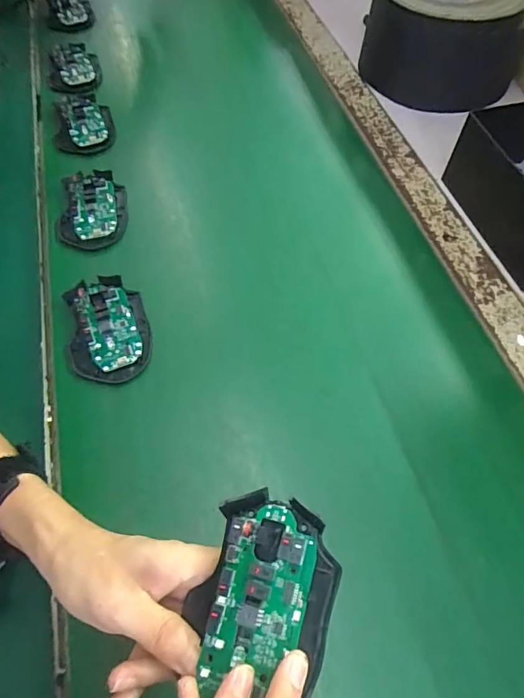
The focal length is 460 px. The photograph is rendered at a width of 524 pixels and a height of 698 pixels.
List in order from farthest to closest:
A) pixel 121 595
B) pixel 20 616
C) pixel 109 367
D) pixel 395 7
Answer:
pixel 395 7 → pixel 109 367 → pixel 20 616 → pixel 121 595

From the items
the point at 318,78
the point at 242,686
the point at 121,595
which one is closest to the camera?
the point at 242,686

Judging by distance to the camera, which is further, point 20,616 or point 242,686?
point 20,616

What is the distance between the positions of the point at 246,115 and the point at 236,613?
688 mm

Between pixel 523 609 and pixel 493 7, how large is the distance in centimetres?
70.2

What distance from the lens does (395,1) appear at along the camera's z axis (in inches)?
23.92

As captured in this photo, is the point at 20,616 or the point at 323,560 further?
the point at 20,616

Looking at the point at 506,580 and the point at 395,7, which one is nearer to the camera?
the point at 506,580

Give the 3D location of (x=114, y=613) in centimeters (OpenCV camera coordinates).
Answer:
(-7.5, 13.5, 23.2)

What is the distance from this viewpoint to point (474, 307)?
45.2 cm

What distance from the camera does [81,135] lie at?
0.619 m

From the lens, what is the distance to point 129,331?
43.5 centimetres

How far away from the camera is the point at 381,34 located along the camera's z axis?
0.661 metres

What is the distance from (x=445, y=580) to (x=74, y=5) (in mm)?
1082

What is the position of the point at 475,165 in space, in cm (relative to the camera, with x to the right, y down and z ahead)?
(24.8, -21.4, 52.9)

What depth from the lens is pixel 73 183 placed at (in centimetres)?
54.7

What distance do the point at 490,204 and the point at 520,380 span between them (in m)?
0.253

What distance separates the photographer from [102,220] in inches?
20.76

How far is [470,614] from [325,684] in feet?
0.362

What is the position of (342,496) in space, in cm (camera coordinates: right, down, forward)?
(6.6, 12.0, 37.0)

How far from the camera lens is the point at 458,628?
0.311 m

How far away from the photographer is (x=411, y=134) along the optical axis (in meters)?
0.666

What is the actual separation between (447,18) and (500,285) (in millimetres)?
381
